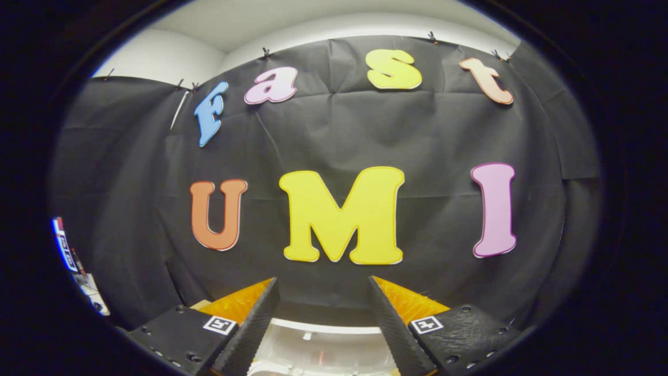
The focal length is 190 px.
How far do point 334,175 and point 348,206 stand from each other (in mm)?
98

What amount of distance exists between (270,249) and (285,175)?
0.853ft

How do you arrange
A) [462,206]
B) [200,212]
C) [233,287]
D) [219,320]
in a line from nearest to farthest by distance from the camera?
[219,320] → [462,206] → [233,287] → [200,212]

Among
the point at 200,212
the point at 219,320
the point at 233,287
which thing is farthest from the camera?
the point at 200,212

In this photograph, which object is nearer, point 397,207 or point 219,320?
point 219,320

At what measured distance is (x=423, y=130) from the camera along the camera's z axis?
0.452m

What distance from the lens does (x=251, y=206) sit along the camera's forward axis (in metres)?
0.539

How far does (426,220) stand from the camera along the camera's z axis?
423 millimetres

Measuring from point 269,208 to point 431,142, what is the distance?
511 mm

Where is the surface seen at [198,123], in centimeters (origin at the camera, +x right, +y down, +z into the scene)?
(-63.0, -35.9, 64.9)

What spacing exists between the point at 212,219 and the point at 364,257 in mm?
551

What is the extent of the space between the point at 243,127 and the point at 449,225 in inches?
29.20

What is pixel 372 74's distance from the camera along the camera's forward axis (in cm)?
49.5

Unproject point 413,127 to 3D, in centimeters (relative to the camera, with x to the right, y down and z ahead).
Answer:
(22.2, -19.5, 45.9)

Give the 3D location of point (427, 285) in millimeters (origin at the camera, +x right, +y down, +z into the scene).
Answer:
(268, 300, 401)

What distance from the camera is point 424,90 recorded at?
45.5 cm

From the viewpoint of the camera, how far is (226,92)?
63.1cm

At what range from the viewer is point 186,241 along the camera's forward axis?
578 millimetres

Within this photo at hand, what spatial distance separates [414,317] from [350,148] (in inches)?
18.07

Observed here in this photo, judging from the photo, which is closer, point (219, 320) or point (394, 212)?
point (219, 320)

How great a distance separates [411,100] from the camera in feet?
1.522

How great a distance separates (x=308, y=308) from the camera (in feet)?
1.541
